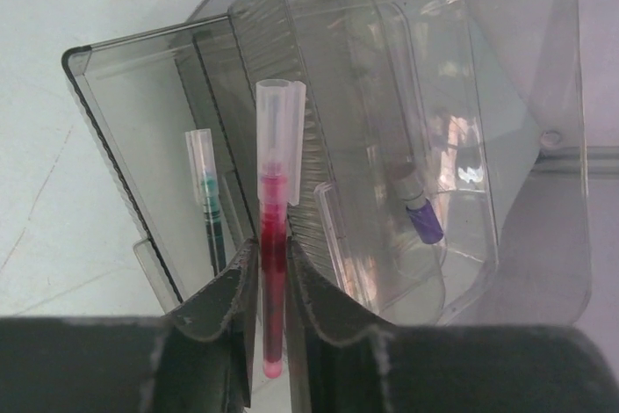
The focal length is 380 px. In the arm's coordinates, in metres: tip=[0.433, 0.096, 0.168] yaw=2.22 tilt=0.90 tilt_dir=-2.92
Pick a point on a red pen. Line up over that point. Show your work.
Red pen: pixel (278, 190)
Spot straight below the gripper: (202, 218)
Gap right in the image ≈ -0.011 m (measured in the arm's xy plane; from this camera angle, the point appears right of the landing spot)
Gap up in the image ≈ 0.023 m
Image right, in the arm's axes = (cos(yaw), sin(yaw)) = (cos(2.22), sin(2.22)) = (-0.605, 0.797)
Image up, in the arm's axes = (-sin(yaw), cos(yaw)) = (-0.797, -0.605)
Move = gap right * image right + gap up * image up = -0.011 * (-0.605, 0.797) + 0.023 * (-0.797, -0.605) = (-0.012, -0.023) m
Target = tip + move = (0.433, 0.096) + (-0.012, -0.023) = (0.421, 0.073) m
Length of the move = sqrt((-0.012)^2 + (-0.023)^2) = 0.026 m
Lined up before moving (within 0.02 m)? 0.026 >= 0.02, so no
